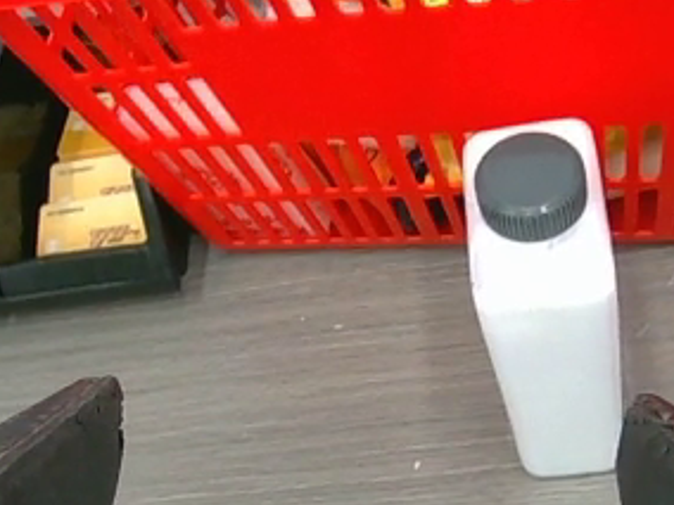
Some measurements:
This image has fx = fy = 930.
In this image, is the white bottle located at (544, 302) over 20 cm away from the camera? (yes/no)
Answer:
yes
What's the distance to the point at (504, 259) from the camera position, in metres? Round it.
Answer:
~0.29 m
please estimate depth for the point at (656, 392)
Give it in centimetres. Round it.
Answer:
~42 cm
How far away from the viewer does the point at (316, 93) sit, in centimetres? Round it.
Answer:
~39 cm
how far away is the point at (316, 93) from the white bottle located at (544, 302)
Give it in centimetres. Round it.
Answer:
~15 cm
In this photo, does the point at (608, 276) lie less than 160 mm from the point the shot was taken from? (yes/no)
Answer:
no
